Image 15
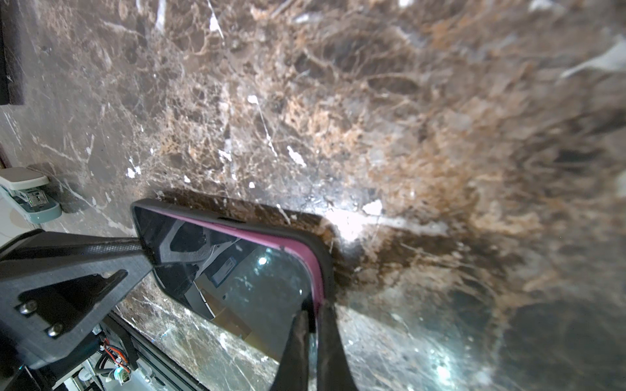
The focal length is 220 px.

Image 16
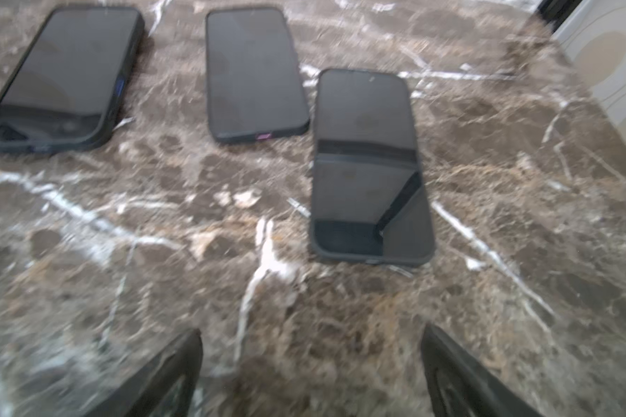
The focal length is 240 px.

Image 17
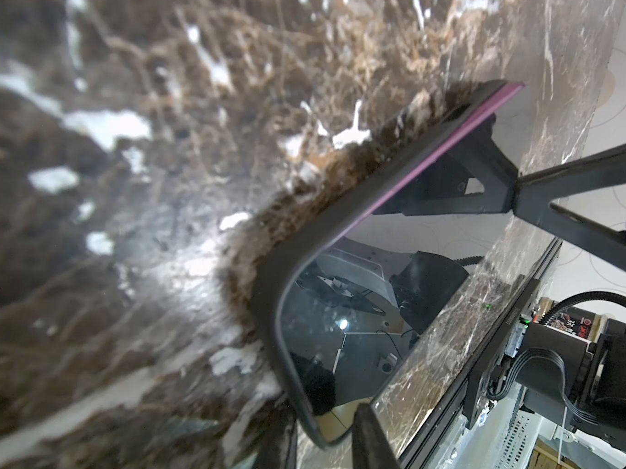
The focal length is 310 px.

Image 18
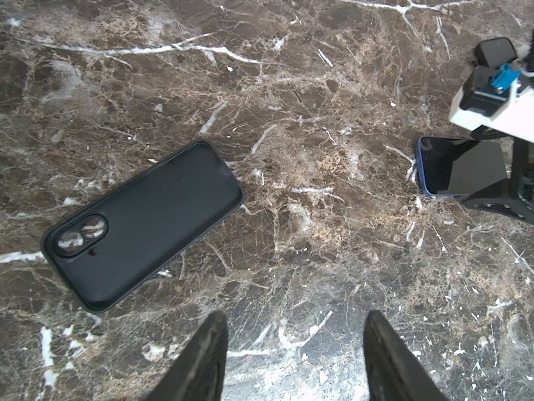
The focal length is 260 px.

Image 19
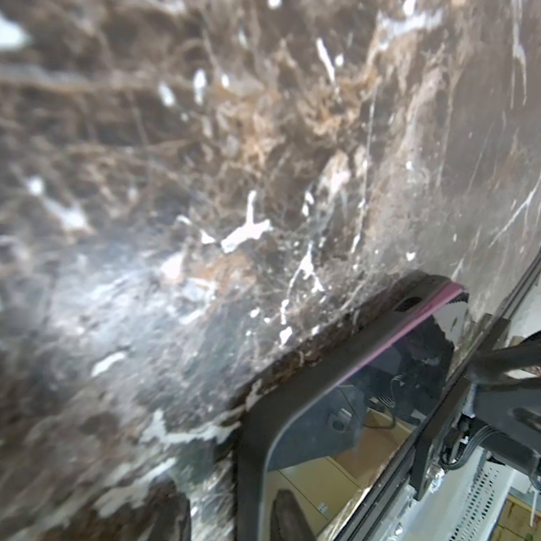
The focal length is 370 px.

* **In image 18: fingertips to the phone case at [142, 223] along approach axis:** 5.0 in
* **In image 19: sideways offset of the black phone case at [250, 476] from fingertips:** Right: 0.3 in
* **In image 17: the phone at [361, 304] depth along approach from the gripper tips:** 0.7 in
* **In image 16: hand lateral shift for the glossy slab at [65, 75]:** Left: 7.3 in
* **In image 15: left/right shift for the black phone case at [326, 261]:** Right: 0.3 in
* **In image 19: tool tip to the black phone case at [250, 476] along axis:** 0.4 in
